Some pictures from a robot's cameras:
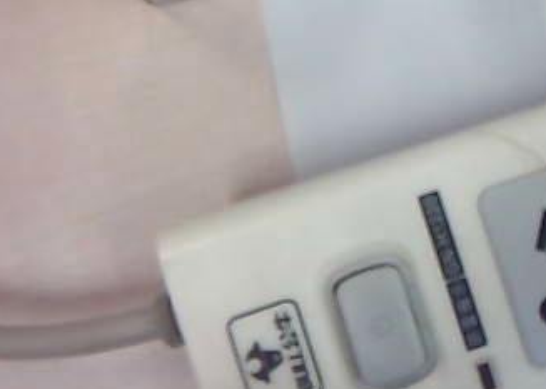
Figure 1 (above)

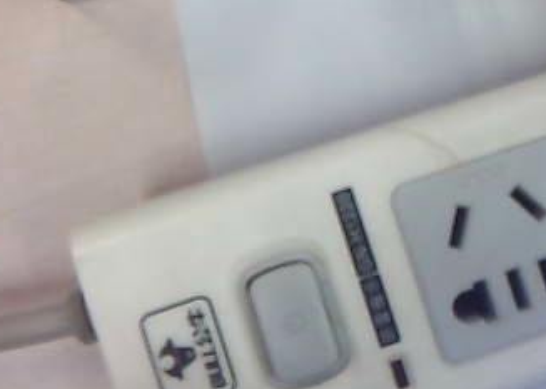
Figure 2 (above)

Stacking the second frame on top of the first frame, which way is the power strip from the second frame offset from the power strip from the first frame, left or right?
left

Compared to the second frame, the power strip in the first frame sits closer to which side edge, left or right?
right

